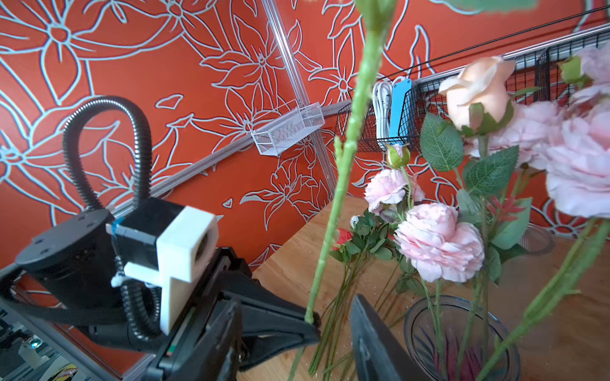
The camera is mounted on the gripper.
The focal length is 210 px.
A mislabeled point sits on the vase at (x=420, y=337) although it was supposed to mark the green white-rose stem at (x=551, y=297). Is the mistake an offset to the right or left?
Left.
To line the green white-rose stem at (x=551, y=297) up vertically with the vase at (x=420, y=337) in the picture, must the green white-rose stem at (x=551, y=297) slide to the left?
Yes.
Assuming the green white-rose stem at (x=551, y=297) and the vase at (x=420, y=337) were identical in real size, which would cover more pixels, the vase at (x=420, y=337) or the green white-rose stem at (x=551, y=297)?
The green white-rose stem.
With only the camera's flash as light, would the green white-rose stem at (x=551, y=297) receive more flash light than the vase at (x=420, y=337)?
Yes.
